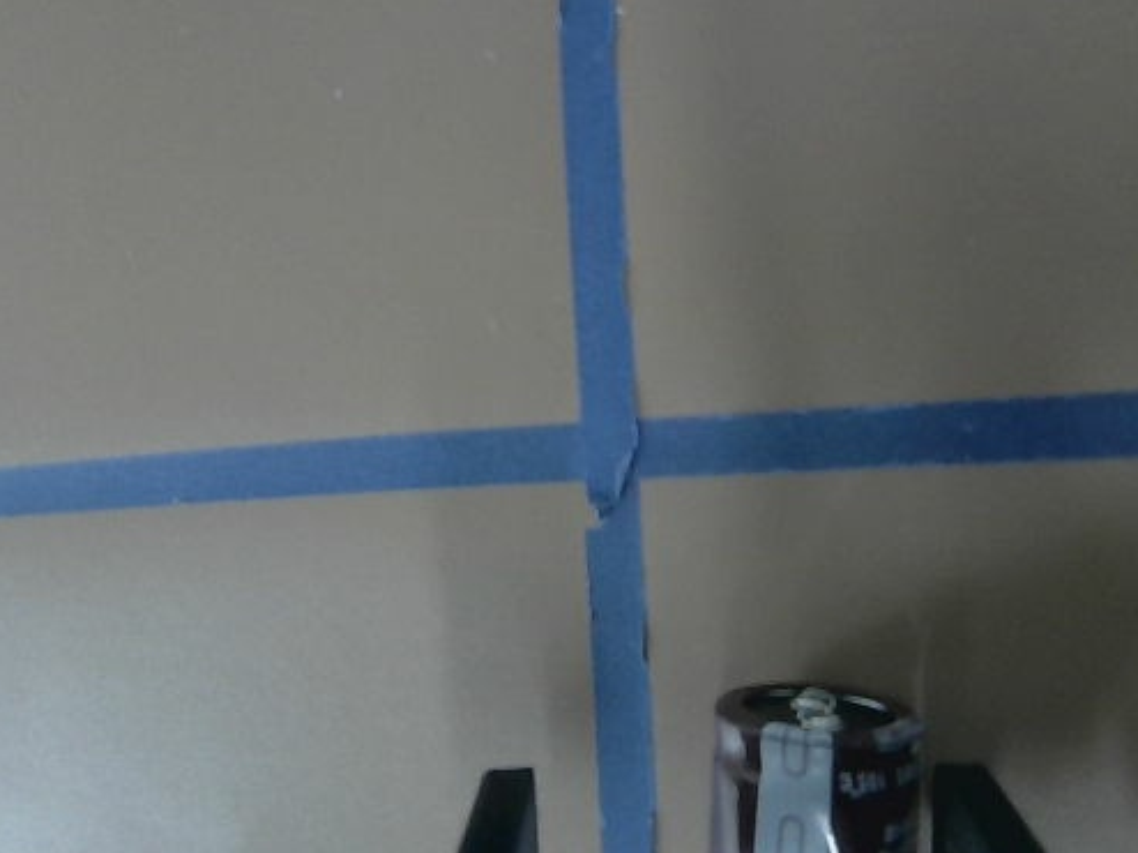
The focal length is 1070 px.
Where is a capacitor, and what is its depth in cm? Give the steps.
Location: (816, 771)
Edge pixels: (713, 833), (915, 843)
Apparent span = √((915 − 713)² + (843 − 833)²) = 202 px
Real span ≈ 2.8 cm
Distance = focal length × real span / apparent span = 1070 × 2.8 / 202 = 14.8 cm
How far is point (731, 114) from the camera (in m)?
0.173
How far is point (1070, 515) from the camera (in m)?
0.160
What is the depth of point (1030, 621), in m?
0.161
